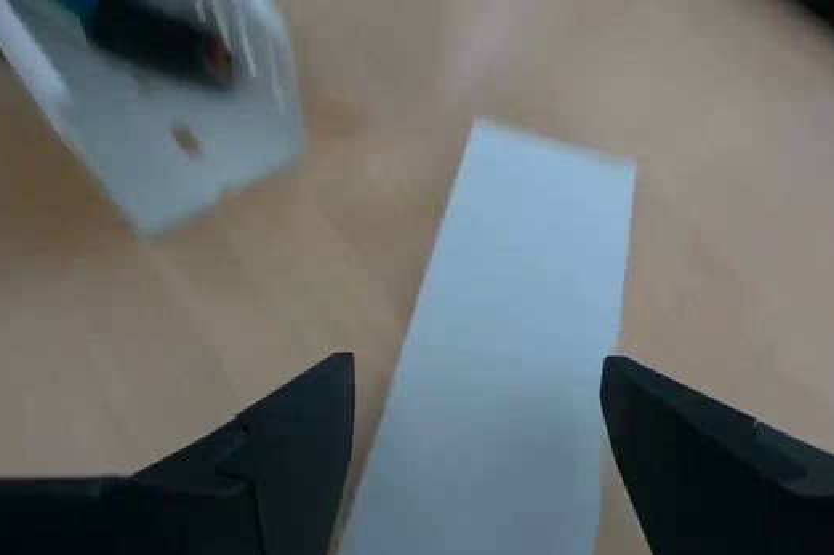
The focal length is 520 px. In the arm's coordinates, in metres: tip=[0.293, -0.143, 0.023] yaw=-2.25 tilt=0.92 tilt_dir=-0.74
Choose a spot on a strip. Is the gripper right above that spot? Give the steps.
Strip: pixel (508, 320)
Spot straight below the gripper: (450, 421)
Gap right in the picture ≈ 0.017 m
Gap up in the picture ≈ 0.029 m
Picture right, in the arm's axes = (cos(yaw), sin(yaw)) = (cos(-2.25), sin(-2.25)) = (-0.628, -0.778)
Picture up, in the arm's axes = (-sin(yaw), cos(yaw)) = (0.778, -0.628)
Move = gap right * picture right + gap up * picture up = 0.017 * (-0.628, -0.778) + 0.029 * (0.778, -0.628) = (0.012, -0.031) m
Goal = tip + move = (0.293, -0.143) + (0.012, -0.031) = (0.305, -0.174) m
Length of the move = sqrt(0.012^2 + (-0.031)^2) = 0.033 m
Lined up (within 0.02 m)? 0.033 >= 0.02, so no
